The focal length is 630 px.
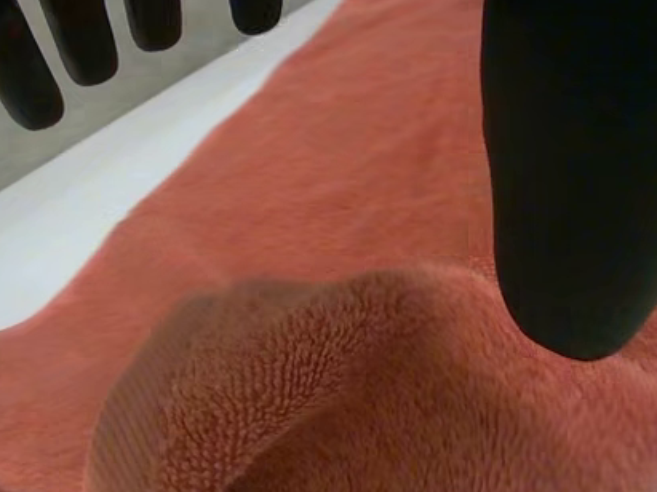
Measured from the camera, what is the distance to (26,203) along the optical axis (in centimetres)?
59.0

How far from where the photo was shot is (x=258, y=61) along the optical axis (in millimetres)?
670

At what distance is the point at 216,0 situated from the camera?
743 millimetres

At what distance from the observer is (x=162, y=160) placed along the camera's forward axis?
52.8cm

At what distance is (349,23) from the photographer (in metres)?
0.609

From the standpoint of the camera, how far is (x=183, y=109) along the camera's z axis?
2.085ft

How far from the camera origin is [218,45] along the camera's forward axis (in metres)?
0.760

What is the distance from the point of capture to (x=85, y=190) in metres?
0.548

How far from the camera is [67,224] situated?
0.492 metres
